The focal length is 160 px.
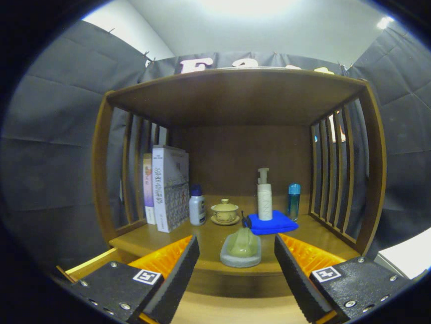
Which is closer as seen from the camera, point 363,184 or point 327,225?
point 327,225

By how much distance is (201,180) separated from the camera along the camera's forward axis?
58.2 cm

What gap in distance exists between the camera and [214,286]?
0.657ft

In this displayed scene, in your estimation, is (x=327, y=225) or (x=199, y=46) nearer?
(x=327, y=225)

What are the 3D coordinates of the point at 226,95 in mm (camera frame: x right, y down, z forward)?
(22, -168, 333)

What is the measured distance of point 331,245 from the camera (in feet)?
0.788

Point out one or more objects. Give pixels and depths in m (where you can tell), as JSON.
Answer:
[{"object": "pulled-open drawer", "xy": [229, 316]}, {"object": "grey tray", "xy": [240, 260], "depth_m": 0.224}]

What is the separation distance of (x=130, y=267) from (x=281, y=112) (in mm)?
475

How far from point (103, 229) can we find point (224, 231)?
30.8cm

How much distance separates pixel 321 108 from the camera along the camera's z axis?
13.26 inches

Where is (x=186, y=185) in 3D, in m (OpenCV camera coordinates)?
(-0.094, 0.085, 0.515)

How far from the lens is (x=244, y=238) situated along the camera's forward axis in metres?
0.257

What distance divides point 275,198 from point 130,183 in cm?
46.0

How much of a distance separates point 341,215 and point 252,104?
0.391 meters

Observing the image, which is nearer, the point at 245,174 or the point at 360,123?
the point at 245,174

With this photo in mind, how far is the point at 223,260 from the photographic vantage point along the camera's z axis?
235 millimetres

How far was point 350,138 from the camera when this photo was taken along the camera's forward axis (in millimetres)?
258

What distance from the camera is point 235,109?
41.7 centimetres
